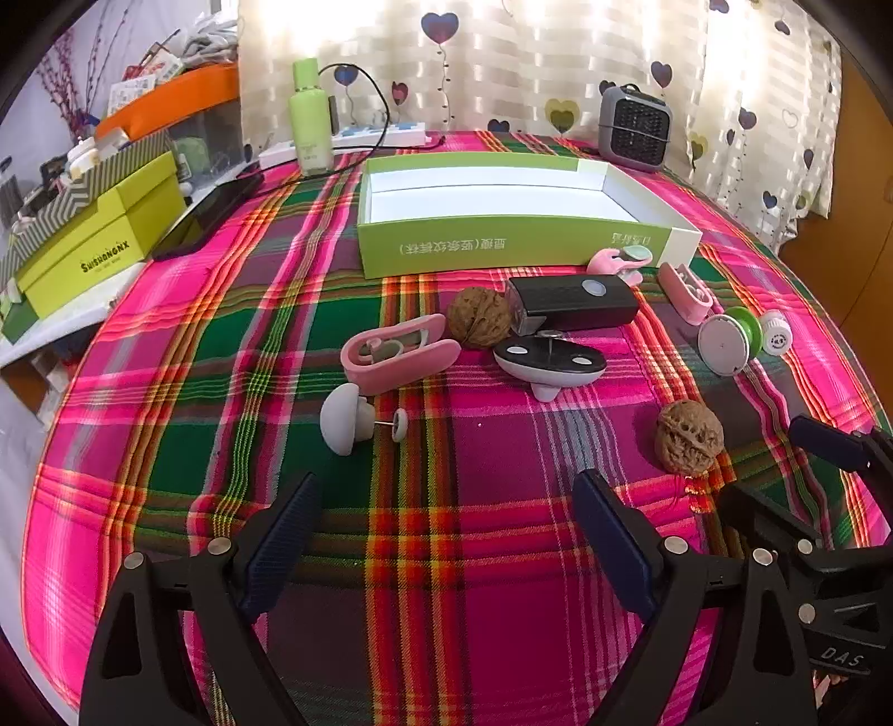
- larger camera distance the lime shoebox near (503, 225) or the green bottle near (308, 106): green bottle
- the pink clip near (383, 359) maximum length (inches): 1.6
- grip width for the pink clip near (383, 359) (inches): 1.0
